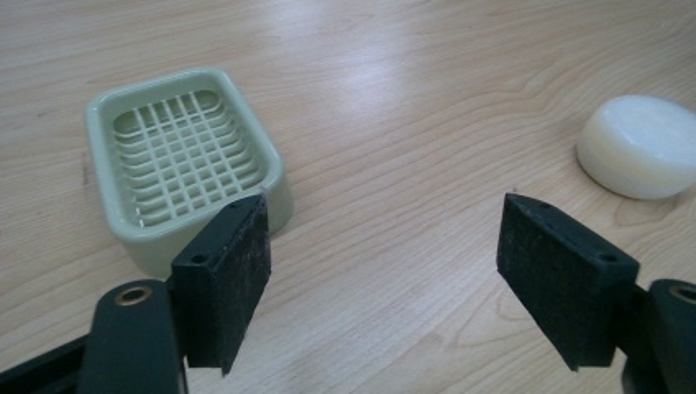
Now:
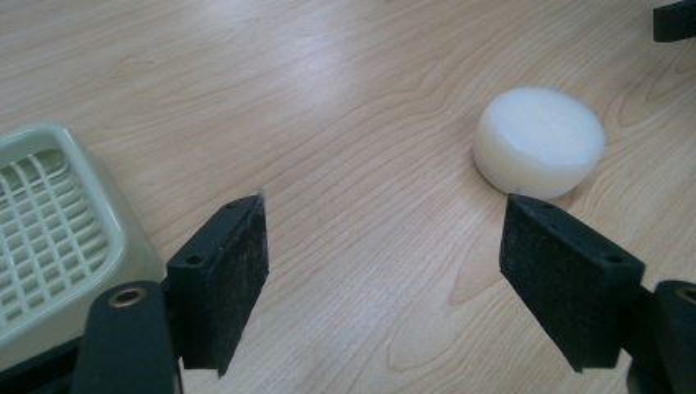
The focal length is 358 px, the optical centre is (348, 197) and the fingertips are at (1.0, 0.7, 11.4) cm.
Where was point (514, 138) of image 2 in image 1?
[631, 135]
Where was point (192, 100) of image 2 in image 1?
[315, 73]
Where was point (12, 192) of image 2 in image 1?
[175, 120]
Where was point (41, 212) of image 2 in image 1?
[199, 138]
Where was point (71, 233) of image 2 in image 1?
[224, 158]
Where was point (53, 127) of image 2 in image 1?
[216, 71]
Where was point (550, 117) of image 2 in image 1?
[667, 121]
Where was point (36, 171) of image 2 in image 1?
[193, 106]
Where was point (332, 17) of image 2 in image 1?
[438, 22]
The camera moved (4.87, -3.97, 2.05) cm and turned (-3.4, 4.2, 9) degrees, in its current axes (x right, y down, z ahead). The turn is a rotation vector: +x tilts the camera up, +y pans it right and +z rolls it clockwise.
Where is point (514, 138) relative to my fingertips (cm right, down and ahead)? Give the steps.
Match in image 1: (631, 135)
Lens distortion: small
Without the rotation = (631, 135) rotated by (3.4, -4.2, -9) degrees = (581, 77)
Parallax in x = 581 - 514 = 67 px
Pixels from centre = 581 - 348 = 233 px
Depth = (focal length · move right - pixels from centre · move ahead) / parallax = (358 · 4.87 - 233 · 2.05) / 67 = (1743.46 - 477.65) / 67 = 1265.81 / 67 = 18.9 cm
Right of the camera = (x - centre x) · depth / focal length = (514 - 348) · 18.9 / 358 = 8.8 cm
Down from the camera = (y - centre y) · depth / focal length = (138 - 197) · 18.9 / 358 = -3.1 cm
Offset = (right, down, depth) - fingertips = (8.8, -3.1, 18.9) - (1.0, 0.7, 11.4) = (7.8, -3.8, 7.5) cm
Would the fingertips close on that exact spot? no
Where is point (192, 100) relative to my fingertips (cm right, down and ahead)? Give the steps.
Match in image 1: (315, 73)
Lens distortion: small
Without the rotation = (315, 73) rotated by (3.4, -4.2, -9) degrees = (266, 56)
Parallax in x = 266 - 192 = 74 px
Pixels from centre = 266 - 348 = -82 px
Depth = (focal length · move right - pixels from centre · move ahead) / parallax = (358 · 4.87 - (-82) · 2.05) / 74 = (1743.46 - (-168.1)) / 74 = 1911.56 / 74 = 25.8 cm
Right of the camera = (x - centre x) · depth / focal length = (192 - 348) · 25.8 / 358 = -11.2 cm
Down from the camera = (y - centre y) · depth / focal length = (100 - 197) · 25.8 / 358 = -7.0 cm
Offset = (right, down, depth) - fingertips = (-11.2, -7.0, 25.8) - (1.0, 0.7, 11.4) = (-12.2, -7.7, 14.4) cm
Would the fingertips close on that exact spot? no
